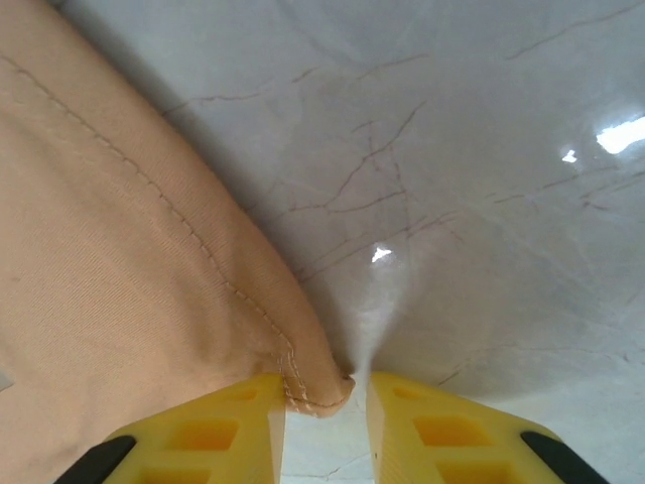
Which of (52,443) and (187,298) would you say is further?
(52,443)

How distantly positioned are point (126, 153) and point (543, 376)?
91mm

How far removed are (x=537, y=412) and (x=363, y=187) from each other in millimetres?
66

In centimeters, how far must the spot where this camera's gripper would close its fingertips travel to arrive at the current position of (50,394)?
8.7

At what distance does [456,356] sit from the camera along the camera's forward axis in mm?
83

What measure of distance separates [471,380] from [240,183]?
0.065 meters

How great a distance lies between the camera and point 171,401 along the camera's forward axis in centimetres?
10.4

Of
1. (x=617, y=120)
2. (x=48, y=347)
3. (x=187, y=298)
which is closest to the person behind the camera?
(x=617, y=120)

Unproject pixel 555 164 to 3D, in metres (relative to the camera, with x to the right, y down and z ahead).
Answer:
(0.035, -0.011, 0.057)

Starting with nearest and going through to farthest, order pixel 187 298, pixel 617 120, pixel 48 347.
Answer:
pixel 617 120, pixel 187 298, pixel 48 347

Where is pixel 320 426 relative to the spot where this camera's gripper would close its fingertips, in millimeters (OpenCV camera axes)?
(-1, 16, 17)

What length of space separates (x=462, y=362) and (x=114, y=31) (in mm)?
88

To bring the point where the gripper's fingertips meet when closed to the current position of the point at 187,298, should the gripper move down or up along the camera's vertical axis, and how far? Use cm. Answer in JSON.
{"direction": "up", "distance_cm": 2.4}

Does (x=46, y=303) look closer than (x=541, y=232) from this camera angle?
No

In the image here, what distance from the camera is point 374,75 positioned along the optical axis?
2.20 inches

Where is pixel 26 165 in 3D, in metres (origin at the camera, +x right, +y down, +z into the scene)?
(-0.055, -0.015, 0.074)

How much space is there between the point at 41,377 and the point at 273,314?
0.276 feet

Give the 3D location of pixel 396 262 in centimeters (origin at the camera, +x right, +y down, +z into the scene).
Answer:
(1.5, 0.4, 7.3)

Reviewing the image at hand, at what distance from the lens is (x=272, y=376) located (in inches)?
3.37

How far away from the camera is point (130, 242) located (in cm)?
7.7

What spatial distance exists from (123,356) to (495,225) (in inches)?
3.54

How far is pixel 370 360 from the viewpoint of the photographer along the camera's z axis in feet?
0.295

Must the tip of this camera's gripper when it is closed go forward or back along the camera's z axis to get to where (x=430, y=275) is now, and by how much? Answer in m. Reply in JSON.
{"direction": "back", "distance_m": 0.020}

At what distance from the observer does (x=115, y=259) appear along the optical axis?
0.266ft

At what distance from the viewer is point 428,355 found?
8.5 centimetres

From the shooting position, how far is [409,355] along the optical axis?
0.086 metres

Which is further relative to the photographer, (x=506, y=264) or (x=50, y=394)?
(x=50, y=394)
